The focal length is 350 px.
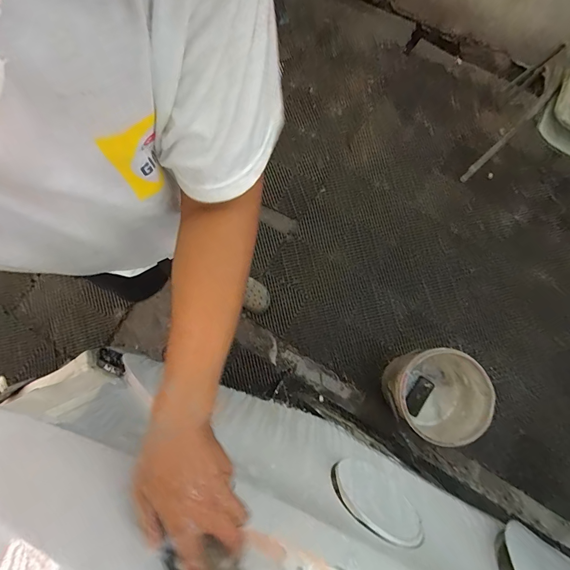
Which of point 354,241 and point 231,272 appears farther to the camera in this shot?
point 354,241

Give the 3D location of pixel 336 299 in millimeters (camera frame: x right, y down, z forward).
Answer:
(223, 63, 1485)

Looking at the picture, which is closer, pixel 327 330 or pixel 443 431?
pixel 443 431

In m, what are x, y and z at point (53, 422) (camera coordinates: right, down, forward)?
(-0.305, 0.181, 0.457)

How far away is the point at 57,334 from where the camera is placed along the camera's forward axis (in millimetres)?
1425

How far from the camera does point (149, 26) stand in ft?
0.61

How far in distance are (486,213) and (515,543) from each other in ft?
4.10

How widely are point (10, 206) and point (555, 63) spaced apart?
1.54m

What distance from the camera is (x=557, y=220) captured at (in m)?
1.53

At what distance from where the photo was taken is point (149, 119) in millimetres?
242

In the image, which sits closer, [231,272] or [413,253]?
[231,272]

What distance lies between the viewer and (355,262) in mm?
1503

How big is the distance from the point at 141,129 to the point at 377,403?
54.61 inches

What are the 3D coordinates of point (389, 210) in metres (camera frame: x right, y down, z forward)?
(0.462, -0.331, 1.536)

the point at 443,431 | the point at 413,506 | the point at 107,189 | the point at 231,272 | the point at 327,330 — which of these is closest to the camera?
the point at 107,189

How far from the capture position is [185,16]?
18.8cm

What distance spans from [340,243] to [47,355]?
130.0 cm

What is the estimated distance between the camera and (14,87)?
0.600ft

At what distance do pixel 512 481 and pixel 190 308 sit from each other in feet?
5.23

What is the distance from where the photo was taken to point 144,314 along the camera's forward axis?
1.46m

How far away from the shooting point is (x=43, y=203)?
256mm

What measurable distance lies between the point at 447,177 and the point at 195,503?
5.251ft

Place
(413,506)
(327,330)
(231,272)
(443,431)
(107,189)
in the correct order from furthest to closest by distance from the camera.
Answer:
(327,330) → (443,431) → (413,506) → (231,272) → (107,189)
